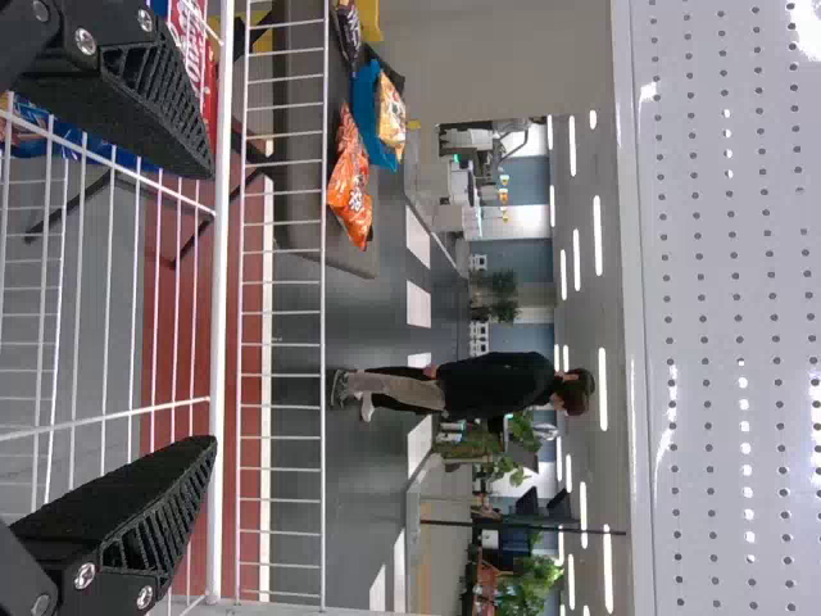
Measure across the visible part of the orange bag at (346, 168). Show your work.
True size ≈ 33.2 cm
Edges: (342, 111), (353, 241)
Apparent size = √((353 − 342)² + (241 − 111)²) = 130 px
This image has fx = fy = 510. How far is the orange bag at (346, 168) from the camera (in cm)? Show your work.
Distance from the camera = focal length × true size ÷ apparent size = 510 × 33.2 ÷ 130 = 130.2 cm
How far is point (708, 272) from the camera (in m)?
0.376
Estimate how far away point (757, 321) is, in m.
0.369
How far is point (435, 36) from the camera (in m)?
1.674
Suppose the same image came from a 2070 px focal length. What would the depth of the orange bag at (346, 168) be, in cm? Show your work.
Distance from the camera = focal length × true size ÷ apparent size = 2070 × 33.2 ÷ 130 = 528.6 cm
